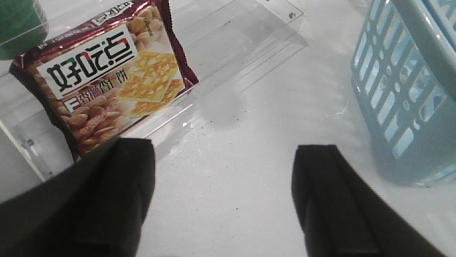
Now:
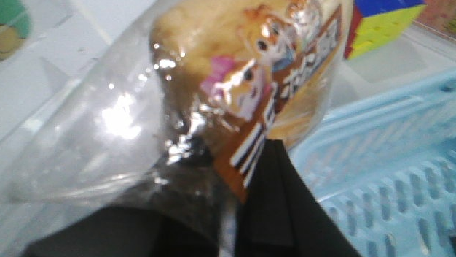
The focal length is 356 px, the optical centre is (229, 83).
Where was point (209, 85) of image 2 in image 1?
out of view
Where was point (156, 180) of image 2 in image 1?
out of view
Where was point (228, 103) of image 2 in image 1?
out of view
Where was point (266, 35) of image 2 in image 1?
out of view
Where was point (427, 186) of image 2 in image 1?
out of view
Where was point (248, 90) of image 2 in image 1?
out of view
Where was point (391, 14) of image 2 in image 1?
out of view
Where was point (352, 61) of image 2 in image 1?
out of view
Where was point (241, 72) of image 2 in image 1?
out of view
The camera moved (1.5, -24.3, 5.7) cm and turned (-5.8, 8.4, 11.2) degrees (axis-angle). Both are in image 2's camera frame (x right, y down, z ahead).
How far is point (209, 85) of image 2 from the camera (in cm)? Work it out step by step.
Match in image 1: out of view, so can't triangulate
Depth ≈ 10.9 cm
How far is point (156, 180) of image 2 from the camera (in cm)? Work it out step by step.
Match in image 1: out of view, so can't triangulate
Depth ≈ 8.7 cm
